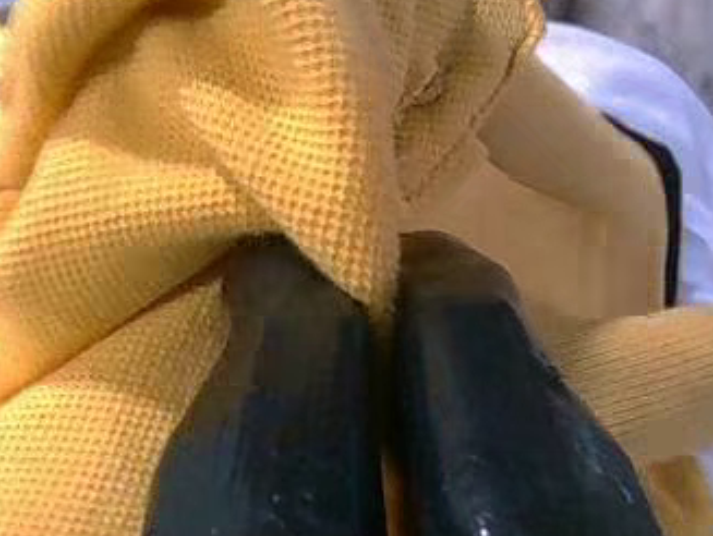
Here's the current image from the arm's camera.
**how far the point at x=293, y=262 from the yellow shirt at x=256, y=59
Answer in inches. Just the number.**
0.7

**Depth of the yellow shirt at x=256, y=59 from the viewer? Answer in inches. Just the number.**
3.1

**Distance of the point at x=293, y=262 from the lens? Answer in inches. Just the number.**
3.2

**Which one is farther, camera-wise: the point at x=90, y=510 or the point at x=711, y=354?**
point at x=711, y=354

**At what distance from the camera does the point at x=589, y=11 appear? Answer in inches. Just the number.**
41.9

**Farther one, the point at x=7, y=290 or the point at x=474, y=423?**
point at x=7, y=290

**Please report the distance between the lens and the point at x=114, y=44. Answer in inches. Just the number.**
3.5

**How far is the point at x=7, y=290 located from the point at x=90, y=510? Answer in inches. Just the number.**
1.0

